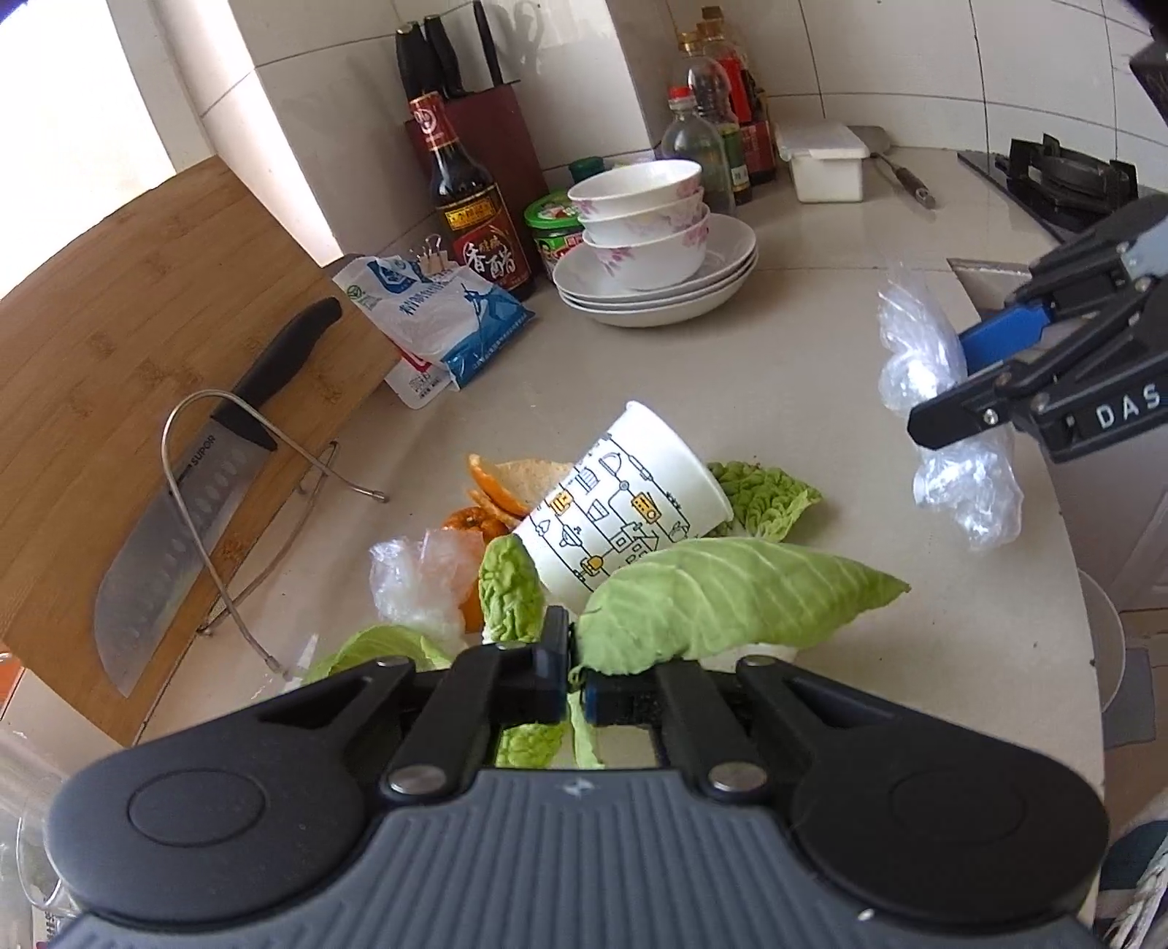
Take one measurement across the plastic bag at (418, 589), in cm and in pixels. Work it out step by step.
Physical size ≈ 4.5 cm
Opposite edges: (411, 628), (431, 531)
Size in pixels = sqrt((431 - 411)^2 + (628 - 531)^2) = 99 px
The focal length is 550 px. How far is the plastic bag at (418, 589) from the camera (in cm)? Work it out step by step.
Distance from the camera = focal length * physical size / size in pixels = 550 * 4.5 / 99 = 25.0 cm
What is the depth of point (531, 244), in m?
0.56
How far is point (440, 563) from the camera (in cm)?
23.5
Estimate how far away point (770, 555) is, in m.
0.12
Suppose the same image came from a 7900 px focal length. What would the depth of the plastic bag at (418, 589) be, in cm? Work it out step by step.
Distance from the camera = focal length * physical size / size in pixels = 7900 * 4.5 / 99 = 359.1 cm
